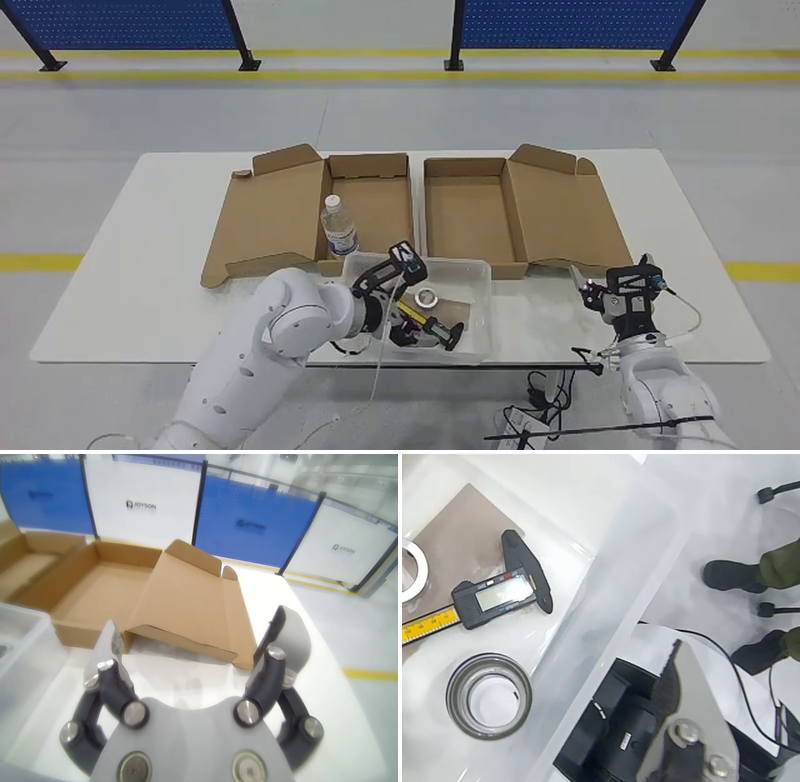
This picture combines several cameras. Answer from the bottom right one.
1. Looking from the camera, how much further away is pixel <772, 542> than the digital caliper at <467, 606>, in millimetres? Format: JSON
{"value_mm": 1207}
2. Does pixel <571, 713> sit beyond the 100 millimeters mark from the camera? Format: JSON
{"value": true}
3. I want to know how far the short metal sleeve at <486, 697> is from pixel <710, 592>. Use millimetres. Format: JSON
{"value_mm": 1225}
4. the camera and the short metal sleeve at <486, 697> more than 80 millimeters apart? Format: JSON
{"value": true}
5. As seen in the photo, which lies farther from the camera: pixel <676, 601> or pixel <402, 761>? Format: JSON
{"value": "pixel <676, 601>"}
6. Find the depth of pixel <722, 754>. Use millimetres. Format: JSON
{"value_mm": 92}
